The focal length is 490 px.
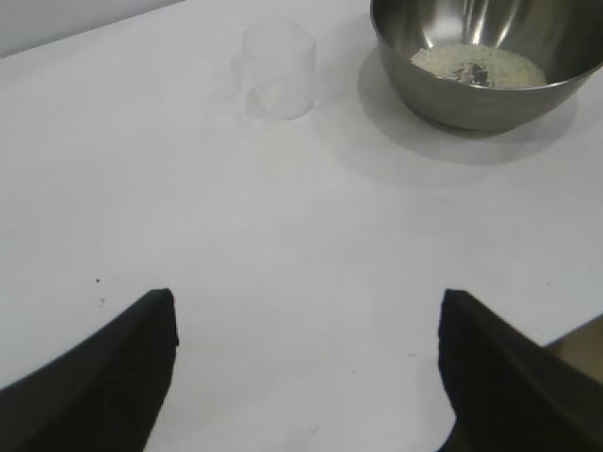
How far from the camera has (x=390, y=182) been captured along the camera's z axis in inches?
16.92

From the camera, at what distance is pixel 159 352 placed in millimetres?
111

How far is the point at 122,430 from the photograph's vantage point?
9.3cm

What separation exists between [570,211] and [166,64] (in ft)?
1.40

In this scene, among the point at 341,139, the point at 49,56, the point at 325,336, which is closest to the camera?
the point at 325,336

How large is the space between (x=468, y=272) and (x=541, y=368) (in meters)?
0.30

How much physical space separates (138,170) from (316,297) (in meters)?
0.21

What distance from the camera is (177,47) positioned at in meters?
0.55

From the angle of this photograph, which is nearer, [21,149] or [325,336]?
[325,336]

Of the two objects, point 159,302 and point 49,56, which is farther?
point 49,56

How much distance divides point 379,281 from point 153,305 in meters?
0.28

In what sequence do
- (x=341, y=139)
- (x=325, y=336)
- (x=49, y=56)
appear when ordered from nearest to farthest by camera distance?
(x=325, y=336) → (x=341, y=139) → (x=49, y=56)

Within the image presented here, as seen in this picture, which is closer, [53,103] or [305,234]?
[305,234]

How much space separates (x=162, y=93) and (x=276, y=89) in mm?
133

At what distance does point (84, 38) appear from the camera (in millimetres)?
571

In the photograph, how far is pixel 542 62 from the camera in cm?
48.1

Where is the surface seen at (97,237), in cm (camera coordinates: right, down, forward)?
(-17.6, 2.0, 41.0)

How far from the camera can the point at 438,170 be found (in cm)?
43.5

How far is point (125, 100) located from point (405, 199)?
0.30 m

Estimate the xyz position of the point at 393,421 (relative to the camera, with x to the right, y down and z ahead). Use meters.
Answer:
(0.055, 0.135, 0.317)

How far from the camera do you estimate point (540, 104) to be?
1.255 ft

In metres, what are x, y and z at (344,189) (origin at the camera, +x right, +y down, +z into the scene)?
(0.032, -0.021, 0.427)

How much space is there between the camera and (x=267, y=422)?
1.050ft
